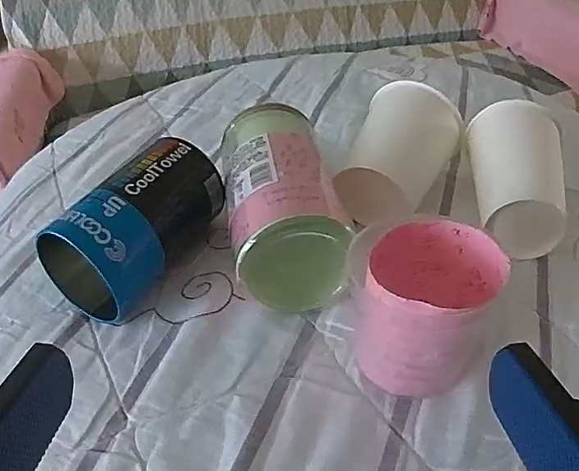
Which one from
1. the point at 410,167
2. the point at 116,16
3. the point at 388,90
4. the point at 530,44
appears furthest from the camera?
the point at 530,44

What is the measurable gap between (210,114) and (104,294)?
229 millimetres

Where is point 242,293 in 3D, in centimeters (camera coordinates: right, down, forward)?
(-2.7, 3.3, 28.7)

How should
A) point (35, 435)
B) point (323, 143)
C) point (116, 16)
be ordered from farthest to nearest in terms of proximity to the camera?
point (116, 16) > point (323, 143) > point (35, 435)

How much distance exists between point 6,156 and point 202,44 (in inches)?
26.86

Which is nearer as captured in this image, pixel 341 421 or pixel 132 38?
pixel 341 421

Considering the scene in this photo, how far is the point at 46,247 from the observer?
0.267 m

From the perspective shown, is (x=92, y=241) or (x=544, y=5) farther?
(x=544, y=5)

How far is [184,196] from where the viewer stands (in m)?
0.288

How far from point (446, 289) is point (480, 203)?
0.098 metres

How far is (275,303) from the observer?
26.6 centimetres

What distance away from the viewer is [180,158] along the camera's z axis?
29.6cm

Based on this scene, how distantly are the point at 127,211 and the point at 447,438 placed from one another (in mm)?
196

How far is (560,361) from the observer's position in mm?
232

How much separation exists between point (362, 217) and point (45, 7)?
1228 mm

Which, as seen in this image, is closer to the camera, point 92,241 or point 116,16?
point 92,241

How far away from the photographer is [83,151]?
0.420 meters

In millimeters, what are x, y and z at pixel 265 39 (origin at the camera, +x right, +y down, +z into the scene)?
(-67, -550, 1352)

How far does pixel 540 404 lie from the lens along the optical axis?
8.5 centimetres

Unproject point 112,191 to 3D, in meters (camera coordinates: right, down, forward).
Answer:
(-0.097, -0.023, 0.267)

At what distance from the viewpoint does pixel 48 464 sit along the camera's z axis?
0.205m

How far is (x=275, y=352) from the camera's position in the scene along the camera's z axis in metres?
0.256

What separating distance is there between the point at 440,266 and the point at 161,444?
0.152 meters
